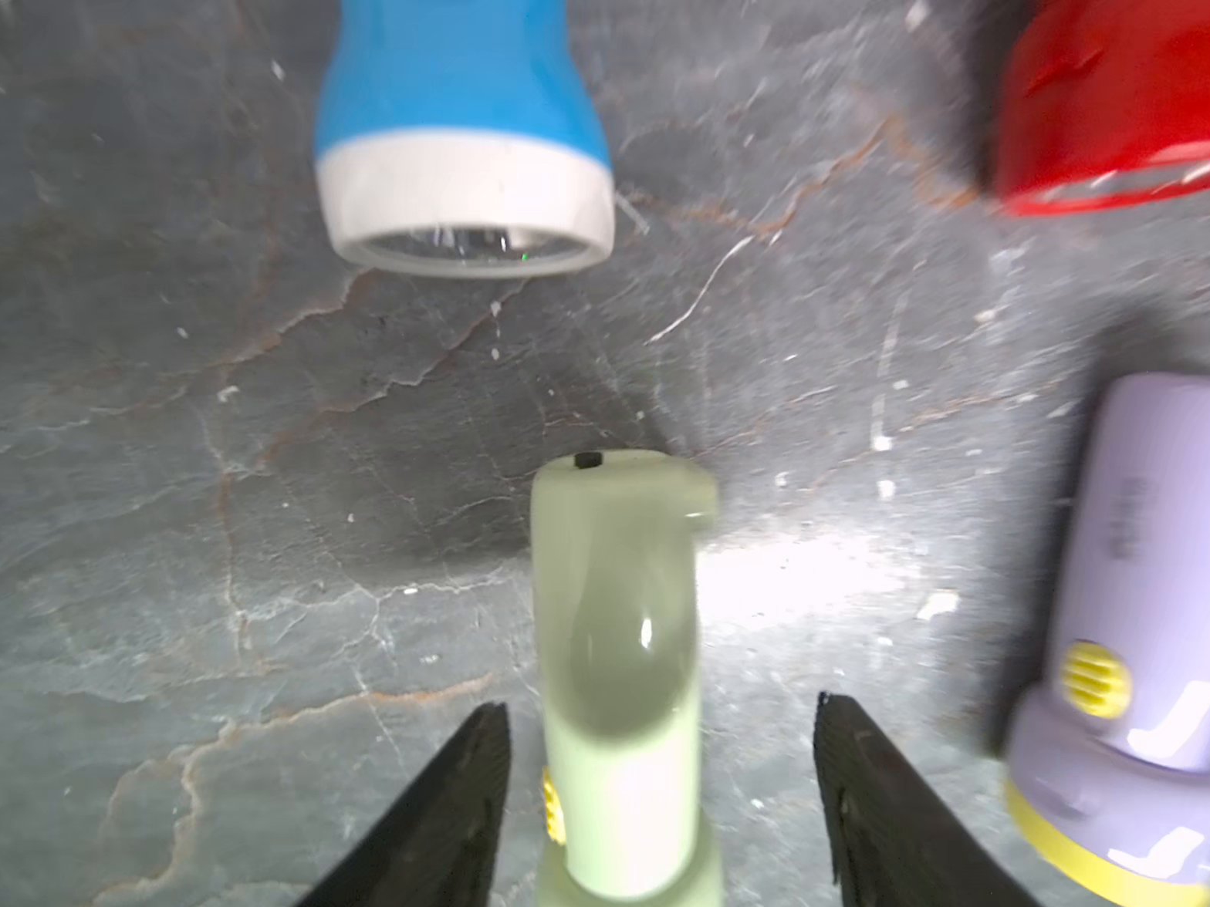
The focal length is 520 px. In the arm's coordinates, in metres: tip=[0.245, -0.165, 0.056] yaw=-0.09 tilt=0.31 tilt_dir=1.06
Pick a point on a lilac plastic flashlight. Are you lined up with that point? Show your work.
Lilac plastic flashlight: at (1120, 798)
Spot straight below the gripper: (659, 704)
Gap right in the image ≈ 0.108 m
Gap up in the image ≈ -0.033 m
Image right, in the arm's axes = (cos(yaw), sin(yaw)) = (cos(-0.09), sin(-0.09)) = (0.996, -0.090)
Image up, in the arm's axes = (-sin(yaw), cos(yaw)) = (0.090, 0.996)
Move = gap right × image right + gap up × image up = 0.108 × (0.996, -0.090) + (-0.033) × (0.090, 0.996) = (0.105, -0.043) m
Target = tip + move = (0.245, -0.165) + (0.105, -0.043) = (0.350, -0.208) m
Distance to move = √(0.105² + (-0.043)²) = 0.113 m
Lined up (within 0.02 m)? 0.113 ≥ 0.02, so no
